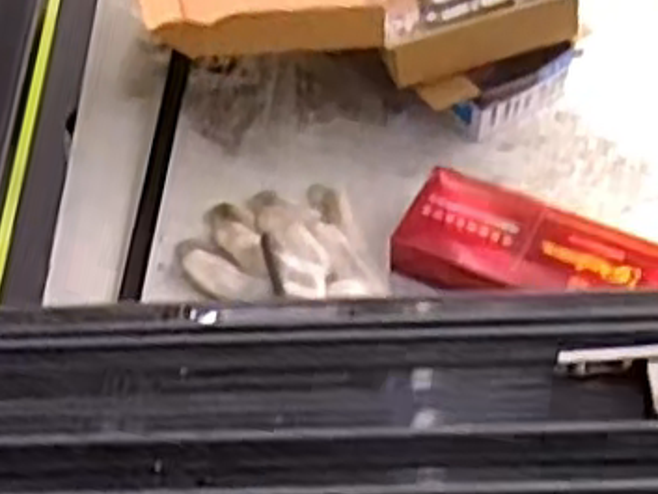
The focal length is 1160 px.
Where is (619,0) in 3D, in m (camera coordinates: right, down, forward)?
(0.279, -0.236, 1.109)

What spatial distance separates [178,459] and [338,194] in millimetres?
456

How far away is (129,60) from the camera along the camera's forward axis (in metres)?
1.089

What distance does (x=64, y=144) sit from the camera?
1.045m

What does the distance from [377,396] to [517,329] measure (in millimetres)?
81

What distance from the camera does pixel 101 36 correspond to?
111.0 cm

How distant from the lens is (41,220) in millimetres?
989

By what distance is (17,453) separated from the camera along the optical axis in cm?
57.6

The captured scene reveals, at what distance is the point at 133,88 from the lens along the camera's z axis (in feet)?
3.510

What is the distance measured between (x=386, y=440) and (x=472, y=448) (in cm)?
4.3

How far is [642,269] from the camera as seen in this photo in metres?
0.894

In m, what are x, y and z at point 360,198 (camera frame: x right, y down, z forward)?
(0.027, -0.042, 1.001)

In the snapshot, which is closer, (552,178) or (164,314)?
(164,314)

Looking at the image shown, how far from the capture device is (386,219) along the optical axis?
3.232ft

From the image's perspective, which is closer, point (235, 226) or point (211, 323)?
point (211, 323)

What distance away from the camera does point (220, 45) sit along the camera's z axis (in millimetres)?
916

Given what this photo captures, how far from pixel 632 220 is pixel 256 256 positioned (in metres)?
0.313

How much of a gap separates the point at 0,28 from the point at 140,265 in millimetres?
249

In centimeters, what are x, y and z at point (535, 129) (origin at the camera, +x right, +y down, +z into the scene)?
(18.6, -10.5, 103.9)

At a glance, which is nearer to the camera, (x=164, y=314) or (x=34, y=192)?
(x=164, y=314)
